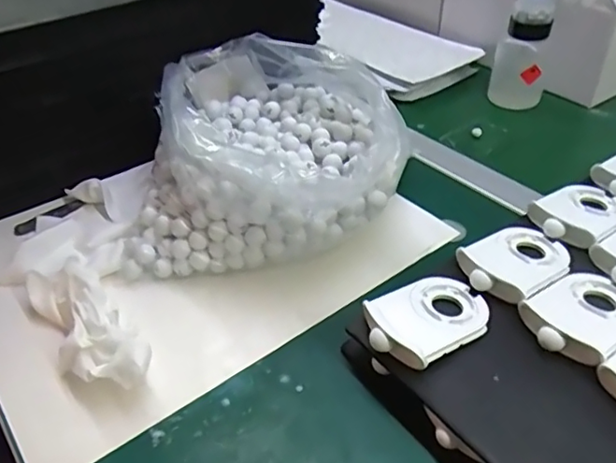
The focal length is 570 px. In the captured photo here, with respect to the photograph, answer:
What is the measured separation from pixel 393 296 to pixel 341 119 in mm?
190

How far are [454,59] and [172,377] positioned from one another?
1.814ft

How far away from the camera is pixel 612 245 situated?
0.433 metres

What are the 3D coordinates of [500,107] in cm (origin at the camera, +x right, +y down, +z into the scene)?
(23.9, -15.5, 71.4)

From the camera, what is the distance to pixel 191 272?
45.4 cm

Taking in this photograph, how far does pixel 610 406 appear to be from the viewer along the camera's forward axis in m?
0.338

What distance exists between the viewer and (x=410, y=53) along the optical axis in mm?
754

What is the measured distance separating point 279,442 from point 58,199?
0.326m

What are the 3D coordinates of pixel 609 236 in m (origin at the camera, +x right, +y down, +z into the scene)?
(0.230, 0.003, 0.442)

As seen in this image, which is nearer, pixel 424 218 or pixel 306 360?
pixel 306 360

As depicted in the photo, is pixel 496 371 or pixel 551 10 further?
pixel 551 10

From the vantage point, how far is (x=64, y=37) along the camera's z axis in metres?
0.454

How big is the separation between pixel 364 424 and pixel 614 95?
57.6 cm

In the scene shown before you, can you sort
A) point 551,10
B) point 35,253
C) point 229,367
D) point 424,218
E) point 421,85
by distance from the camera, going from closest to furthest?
point 229,367, point 35,253, point 424,218, point 551,10, point 421,85

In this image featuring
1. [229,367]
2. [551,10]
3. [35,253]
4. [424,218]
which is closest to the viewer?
[229,367]

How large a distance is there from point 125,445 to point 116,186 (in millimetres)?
272

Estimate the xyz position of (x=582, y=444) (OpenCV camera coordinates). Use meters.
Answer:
(0.154, 0.120, 0.326)

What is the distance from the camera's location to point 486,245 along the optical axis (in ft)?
1.432

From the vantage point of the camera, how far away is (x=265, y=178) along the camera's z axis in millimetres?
402

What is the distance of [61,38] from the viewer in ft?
1.488

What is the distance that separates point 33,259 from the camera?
0.457 metres

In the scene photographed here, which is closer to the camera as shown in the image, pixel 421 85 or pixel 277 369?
pixel 277 369

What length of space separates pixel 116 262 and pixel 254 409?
17.3 cm
